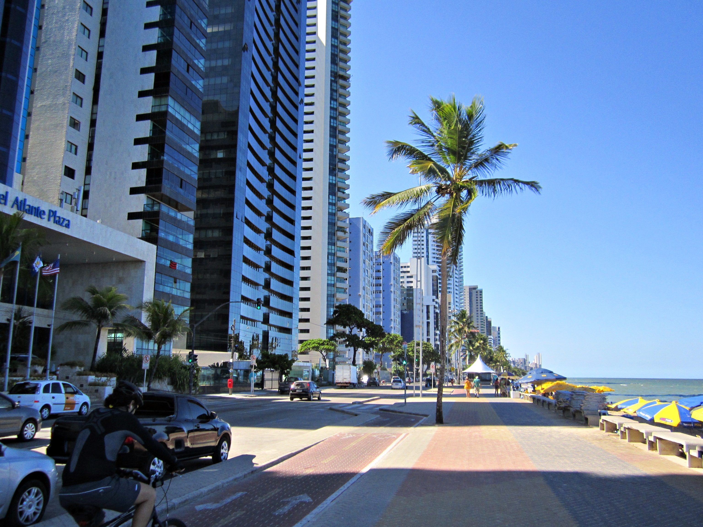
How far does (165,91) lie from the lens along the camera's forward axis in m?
57.3

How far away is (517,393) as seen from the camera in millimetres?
45906

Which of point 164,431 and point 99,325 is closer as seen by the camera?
point 164,431

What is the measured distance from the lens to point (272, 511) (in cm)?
746

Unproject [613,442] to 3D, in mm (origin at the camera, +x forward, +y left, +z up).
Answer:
(14992, -7207, -4934)

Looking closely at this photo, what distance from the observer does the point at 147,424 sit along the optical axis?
9484 millimetres

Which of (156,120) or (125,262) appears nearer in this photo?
(125,262)

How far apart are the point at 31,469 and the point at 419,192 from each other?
1707 centimetres

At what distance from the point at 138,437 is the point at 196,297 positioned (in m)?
77.8

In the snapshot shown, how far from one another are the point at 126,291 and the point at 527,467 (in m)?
39.7

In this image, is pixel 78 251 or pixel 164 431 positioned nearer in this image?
pixel 164 431

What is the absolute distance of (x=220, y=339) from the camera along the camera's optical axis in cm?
7725

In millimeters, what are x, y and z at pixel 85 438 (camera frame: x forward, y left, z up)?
(4293, 2094, -1377)

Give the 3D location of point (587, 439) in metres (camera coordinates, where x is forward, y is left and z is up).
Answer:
(15.69, -6.78, -5.08)

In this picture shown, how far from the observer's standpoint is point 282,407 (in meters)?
31.9

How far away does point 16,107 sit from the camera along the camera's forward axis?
1825 inches

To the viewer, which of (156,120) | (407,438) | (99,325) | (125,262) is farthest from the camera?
(156,120)

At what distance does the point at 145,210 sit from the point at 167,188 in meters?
3.19

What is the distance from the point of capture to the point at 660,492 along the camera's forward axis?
865cm

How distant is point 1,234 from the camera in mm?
27438

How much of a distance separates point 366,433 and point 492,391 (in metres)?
59.1

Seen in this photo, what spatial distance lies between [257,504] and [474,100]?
17787 millimetres

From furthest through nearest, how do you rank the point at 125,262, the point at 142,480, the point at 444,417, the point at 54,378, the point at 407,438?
the point at 125,262, the point at 54,378, the point at 444,417, the point at 407,438, the point at 142,480
